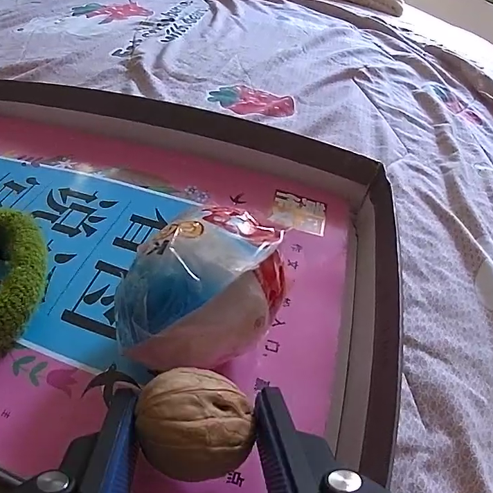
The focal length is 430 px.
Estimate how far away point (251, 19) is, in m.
0.49
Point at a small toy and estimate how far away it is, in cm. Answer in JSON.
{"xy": [202, 290], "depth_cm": 12.2}
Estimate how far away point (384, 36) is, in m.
0.54
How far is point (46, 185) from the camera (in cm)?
22.6
